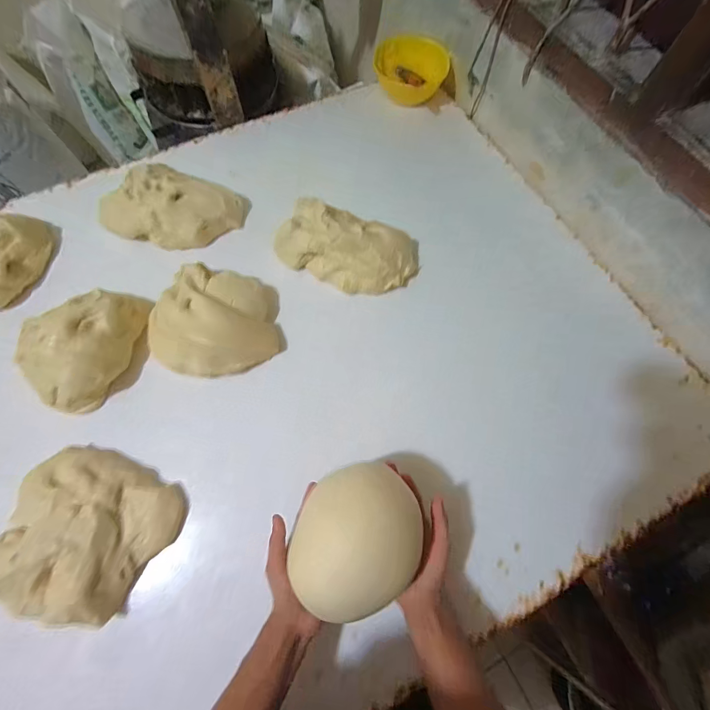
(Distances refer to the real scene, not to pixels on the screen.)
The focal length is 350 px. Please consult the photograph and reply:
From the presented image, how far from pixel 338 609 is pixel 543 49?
0.853 meters

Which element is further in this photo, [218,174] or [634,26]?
[218,174]

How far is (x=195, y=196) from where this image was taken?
0.605 meters

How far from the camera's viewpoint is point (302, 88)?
86.8 centimetres

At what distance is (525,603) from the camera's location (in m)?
0.446

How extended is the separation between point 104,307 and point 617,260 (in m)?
0.842

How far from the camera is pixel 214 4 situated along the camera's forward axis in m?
0.583

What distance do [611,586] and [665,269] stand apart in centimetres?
50.3

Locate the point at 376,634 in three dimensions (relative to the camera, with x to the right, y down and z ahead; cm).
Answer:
(2.8, 36.5, 45.4)

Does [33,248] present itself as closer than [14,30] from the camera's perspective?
Yes

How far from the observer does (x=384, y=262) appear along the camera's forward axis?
1.885ft

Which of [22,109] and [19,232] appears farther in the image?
[22,109]

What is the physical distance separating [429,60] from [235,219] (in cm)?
56.1

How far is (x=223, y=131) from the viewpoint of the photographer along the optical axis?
2.402 feet

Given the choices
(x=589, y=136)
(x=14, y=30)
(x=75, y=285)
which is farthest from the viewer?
(x=14, y=30)

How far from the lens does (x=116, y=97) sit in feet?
4.132

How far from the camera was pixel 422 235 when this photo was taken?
0.736m

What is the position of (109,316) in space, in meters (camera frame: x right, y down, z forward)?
(-0.367, -0.057, 0.518)

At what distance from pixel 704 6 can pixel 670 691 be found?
0.875 meters

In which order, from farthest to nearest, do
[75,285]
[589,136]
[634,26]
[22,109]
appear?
[22,109], [75,285], [589,136], [634,26]

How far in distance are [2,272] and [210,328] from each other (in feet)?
1.212

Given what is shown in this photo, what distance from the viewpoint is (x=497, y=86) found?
0.670 meters

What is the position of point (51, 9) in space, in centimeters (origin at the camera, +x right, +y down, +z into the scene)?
(-98.7, -112.4, 113.1)
